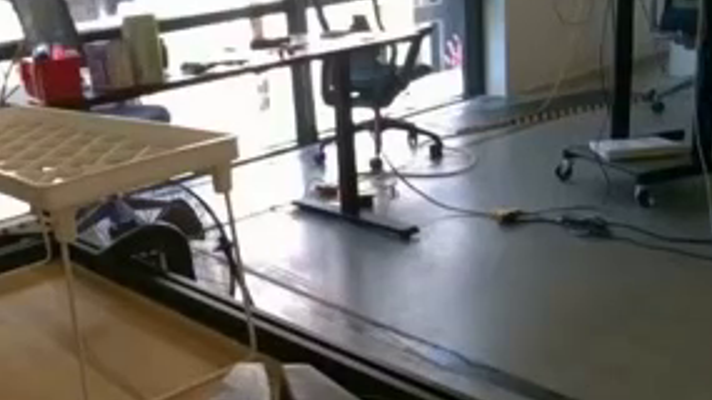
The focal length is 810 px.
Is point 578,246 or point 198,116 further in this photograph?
point 198,116

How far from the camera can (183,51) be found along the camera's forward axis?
11.799 feet

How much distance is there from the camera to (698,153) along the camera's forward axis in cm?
382.2

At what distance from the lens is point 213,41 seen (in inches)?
150.07

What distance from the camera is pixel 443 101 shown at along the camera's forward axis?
502.0 centimetres

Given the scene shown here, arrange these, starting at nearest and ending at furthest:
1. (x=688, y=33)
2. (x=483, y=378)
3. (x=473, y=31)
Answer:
(x=483, y=378)
(x=688, y=33)
(x=473, y=31)

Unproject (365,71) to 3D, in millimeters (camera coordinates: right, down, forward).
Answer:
(30, -608, 3997)

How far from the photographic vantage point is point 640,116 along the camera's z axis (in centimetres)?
463.2

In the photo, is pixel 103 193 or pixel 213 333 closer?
pixel 103 193

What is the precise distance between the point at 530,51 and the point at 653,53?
627mm

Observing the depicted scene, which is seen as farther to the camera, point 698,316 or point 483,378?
point 698,316

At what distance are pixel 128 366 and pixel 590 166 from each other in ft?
13.081

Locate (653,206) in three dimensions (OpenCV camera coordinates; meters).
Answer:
(1.223, 0.037, 3.680)

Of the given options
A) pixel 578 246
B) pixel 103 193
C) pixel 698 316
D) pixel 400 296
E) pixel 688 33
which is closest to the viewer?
pixel 103 193

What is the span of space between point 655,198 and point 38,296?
3437mm

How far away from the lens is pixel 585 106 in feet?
16.724

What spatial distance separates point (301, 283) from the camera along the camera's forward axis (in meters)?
3.039

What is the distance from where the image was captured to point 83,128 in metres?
0.590

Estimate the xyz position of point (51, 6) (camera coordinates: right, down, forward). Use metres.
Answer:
(-1.031, -0.660, 2.658)

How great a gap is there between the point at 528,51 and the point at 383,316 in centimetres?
267.0

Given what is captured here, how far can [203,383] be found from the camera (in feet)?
1.690

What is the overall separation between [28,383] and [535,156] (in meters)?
4.145

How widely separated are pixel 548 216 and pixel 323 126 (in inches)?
45.49
